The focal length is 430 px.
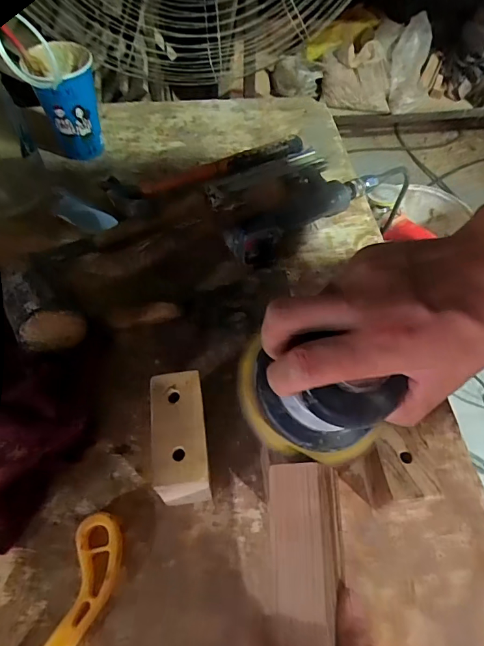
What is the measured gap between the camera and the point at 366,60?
5.246ft

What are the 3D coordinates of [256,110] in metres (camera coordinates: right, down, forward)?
(0.024, -0.342, 0.687)

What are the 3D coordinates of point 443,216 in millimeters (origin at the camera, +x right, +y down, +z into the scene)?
(562, -296, 1186)

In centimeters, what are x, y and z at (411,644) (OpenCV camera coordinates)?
(12.7, 24.1, 32.0)

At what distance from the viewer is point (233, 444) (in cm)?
40.3

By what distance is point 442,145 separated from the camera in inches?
70.36

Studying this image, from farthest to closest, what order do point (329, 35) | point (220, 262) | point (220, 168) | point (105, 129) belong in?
point (329, 35)
point (105, 129)
point (220, 168)
point (220, 262)

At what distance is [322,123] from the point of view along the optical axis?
0.673m

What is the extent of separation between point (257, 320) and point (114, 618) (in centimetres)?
29.1

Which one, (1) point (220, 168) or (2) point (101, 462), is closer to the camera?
(2) point (101, 462)

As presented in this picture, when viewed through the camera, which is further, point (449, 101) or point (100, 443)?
point (449, 101)

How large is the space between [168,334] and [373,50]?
163.7 centimetres

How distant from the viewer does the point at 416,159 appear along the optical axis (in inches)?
68.72

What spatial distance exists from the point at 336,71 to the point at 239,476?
159.4cm

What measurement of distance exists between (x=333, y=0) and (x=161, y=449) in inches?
61.53

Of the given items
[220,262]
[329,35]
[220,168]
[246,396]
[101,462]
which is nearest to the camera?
[246,396]

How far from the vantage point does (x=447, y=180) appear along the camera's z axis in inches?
67.61

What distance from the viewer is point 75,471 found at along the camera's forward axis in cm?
38.3

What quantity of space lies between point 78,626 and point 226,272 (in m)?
0.355

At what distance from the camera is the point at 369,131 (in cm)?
180.0

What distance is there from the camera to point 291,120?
67.6cm

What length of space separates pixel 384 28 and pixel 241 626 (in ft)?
6.546

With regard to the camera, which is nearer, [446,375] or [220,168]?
[446,375]
